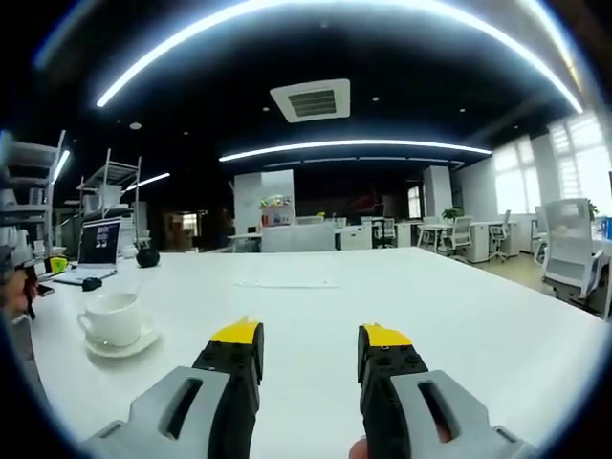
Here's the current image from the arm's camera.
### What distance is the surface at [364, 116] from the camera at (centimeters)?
271.4 centimeters

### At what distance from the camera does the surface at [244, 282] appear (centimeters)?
57.0 centimeters

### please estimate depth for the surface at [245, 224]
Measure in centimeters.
562.3 centimeters

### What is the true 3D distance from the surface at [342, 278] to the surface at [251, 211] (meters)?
5.384 meters

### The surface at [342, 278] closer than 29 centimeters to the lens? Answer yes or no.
no

